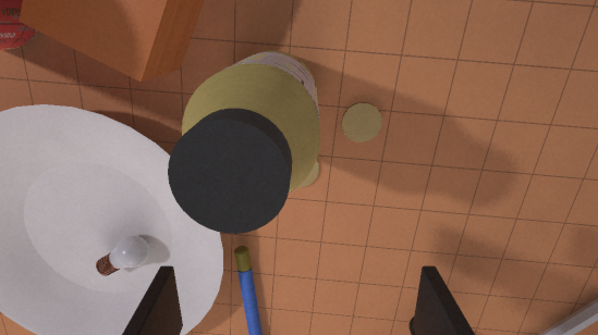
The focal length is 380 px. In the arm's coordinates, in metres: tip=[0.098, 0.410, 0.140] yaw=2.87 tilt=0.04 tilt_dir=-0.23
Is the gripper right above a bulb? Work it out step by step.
Bulb: pixel (124, 256)
Where the gripper would land: (304, 160)
Gap right in the image ≈ -0.105 m
Gap up in the image ≈ -0.052 m
Image right, in the arm's axes = (cos(yaw), sin(yaw)) = (cos(2.87), sin(2.87)) = (-0.963, 0.268)
Image up, in the arm's axes = (-sin(yaw), cos(yaw)) = (-0.268, -0.963)
Move = gap right · image right + gap up · image up = -0.105 · (-0.963, 0.268) + (-0.052) · (-0.268, -0.963) = (0.115, 0.022) m
New position = tip + move = (0.098, 0.410) + (0.115, 0.022) = (0.213, 0.432) m
Distance to move = √(0.115² + 0.022²) = 0.117 m
Lined up (within 0.02 m)? 0.117 ≥ 0.02, so no
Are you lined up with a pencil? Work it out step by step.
Pencil: pixel (580, 320)
Where the gripper would land: (304, 160)
Gap right in the image ≈ 0.175 m
Gap up in the image ≈ -0.104 m
Image right, in the arm's axes = (cos(yaw), sin(yaw)) = (cos(2.87), sin(2.87)) = (-0.963, 0.268)
Image up, in the arm's axes = (-sin(yaw), cos(yaw)) = (-0.268, -0.963)
Move = gap right · image right + gap up · image up = 0.175 · (-0.963, 0.268) + (-0.104) · (-0.268, -0.963) = (-0.141, 0.147) m
New position = tip + move = (0.098, 0.410) + (-0.141, 0.147) = (-0.043, 0.557) m
Distance to move = √((-0.141)² + 0.147²) = 0.204 m
Lined up (within 0.02 m)? 0.204 ≥ 0.02, so no
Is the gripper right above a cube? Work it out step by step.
Cube: pixel (117, 0)
Where the gripper would land: (304, 160)
Gap right in the image ≈ -0.070 m
Gap up in the image ≈ 0.079 m
Image right, in the arm's axes = (cos(yaw), sin(yaw)) = (cos(2.87), sin(2.87)) = (-0.963, 0.268)
Image up, in the arm's axes = (-sin(yaw), cos(yaw)) = (-0.268, -0.963)
Move = gap right · image right + gap up · image up = -0.070 · (-0.963, 0.268) + 0.079 · (-0.268, -0.963) = (0.046, -0.095) m
New position = tip + move = (0.098, 0.410) + (0.046, -0.095) = (0.144, 0.315) m
Distance to move = √(0.046² + (-0.095)²) = 0.106 m
Lined up (within 0.02 m)? 0.106 ≥ 0.02, so no
